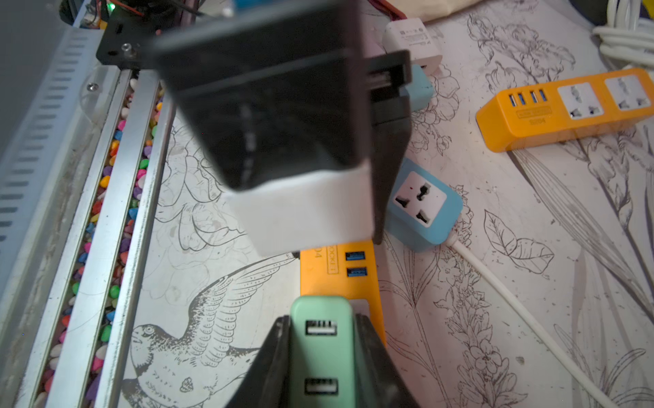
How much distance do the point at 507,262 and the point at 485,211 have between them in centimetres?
4.5

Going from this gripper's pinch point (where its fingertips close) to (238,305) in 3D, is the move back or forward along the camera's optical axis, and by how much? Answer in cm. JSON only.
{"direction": "forward", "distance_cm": 8.1}

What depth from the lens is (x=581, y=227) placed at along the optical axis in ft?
0.71

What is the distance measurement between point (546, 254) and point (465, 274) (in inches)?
3.20

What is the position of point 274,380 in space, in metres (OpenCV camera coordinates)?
(-0.014, 0.050, 0.068)

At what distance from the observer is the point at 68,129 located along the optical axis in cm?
21.7

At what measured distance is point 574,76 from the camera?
289 mm

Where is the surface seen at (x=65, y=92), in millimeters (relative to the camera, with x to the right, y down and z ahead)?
(-258, -102, 230)

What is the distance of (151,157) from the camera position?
215mm

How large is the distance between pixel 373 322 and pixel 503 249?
0.16 metres

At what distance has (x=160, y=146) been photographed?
22.0 centimetres

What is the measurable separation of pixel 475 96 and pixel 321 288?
0.913ft

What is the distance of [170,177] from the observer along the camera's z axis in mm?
209

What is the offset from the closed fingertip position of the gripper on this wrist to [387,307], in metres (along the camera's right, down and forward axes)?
(0.052, 0.029, 0.087)

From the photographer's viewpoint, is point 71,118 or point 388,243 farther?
point 71,118

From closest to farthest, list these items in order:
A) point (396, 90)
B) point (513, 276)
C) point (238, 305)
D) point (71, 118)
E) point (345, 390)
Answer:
point (345, 390) → point (396, 90) → point (238, 305) → point (513, 276) → point (71, 118)

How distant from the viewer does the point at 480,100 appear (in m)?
0.27

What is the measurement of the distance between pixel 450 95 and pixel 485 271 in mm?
183

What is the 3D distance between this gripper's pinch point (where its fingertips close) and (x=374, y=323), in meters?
0.04

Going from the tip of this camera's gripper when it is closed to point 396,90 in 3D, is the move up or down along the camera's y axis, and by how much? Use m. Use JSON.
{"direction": "up", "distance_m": 0.102}

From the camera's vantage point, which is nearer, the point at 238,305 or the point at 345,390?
the point at 345,390

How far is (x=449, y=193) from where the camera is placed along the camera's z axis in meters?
0.19

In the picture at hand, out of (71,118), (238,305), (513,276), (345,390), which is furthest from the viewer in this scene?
(71,118)

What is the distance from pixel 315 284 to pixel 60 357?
7.46 inches

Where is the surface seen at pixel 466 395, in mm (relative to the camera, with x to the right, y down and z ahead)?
(105, 131, 165)

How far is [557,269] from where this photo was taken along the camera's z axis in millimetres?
201

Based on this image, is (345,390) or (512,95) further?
(512,95)
